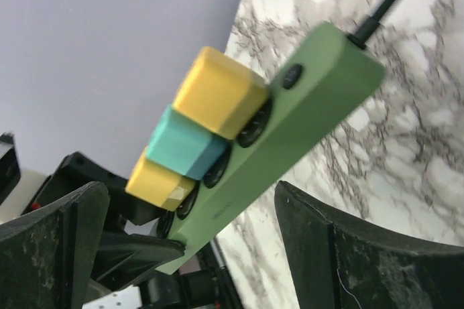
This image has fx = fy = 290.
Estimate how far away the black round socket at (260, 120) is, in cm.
17.6
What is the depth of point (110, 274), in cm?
25.0
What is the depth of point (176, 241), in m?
0.237
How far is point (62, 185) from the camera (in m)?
0.259
